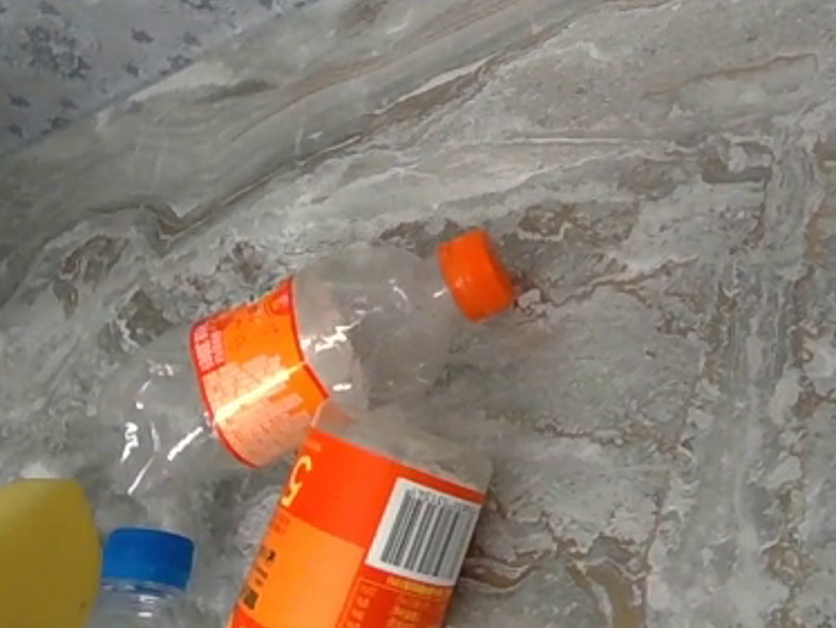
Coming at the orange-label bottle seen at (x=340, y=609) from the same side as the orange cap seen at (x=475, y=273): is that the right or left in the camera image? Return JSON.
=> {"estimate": "right"}
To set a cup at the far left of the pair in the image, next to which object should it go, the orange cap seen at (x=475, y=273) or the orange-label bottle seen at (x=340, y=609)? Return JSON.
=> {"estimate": "the orange-label bottle"}
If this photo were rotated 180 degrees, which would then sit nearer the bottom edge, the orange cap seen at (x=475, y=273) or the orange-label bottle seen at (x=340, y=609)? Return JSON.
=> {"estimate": "the orange cap"}
